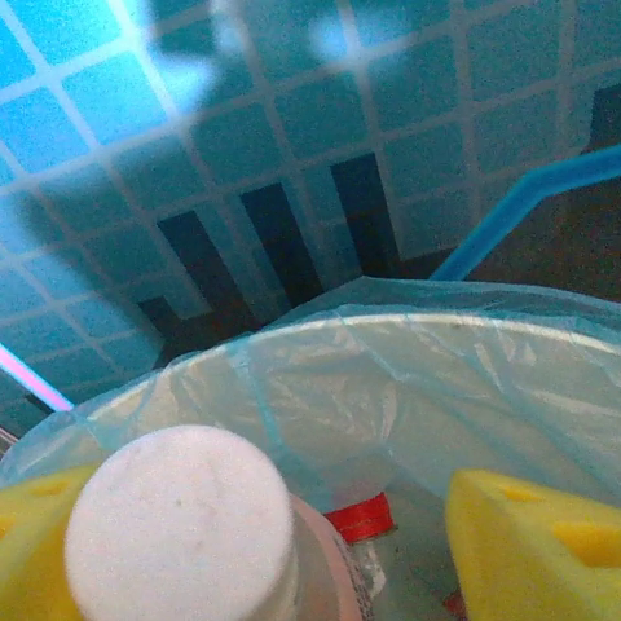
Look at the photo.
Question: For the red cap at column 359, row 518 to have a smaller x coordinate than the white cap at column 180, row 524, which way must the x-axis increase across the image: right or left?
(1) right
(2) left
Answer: (2) left

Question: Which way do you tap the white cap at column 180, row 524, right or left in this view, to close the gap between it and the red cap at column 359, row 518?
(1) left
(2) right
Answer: (2) right

